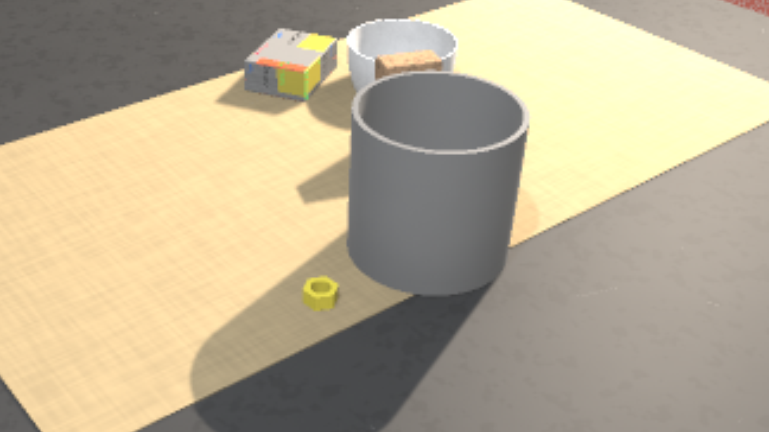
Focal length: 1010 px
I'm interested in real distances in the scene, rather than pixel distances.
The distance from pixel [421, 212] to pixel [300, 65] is 22.5 cm.
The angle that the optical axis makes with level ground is 33 degrees.
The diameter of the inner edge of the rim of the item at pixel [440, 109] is 8.0 cm.
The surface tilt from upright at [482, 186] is 0 degrees.
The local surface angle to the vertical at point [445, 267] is 0 degrees.
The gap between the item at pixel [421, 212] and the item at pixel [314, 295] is 2.3 cm.
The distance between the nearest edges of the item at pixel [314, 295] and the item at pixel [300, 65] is 20.3 cm.
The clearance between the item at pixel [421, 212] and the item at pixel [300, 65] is 13.4 cm.
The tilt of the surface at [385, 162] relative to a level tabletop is 90 degrees.
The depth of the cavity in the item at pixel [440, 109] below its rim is 7.8 cm.
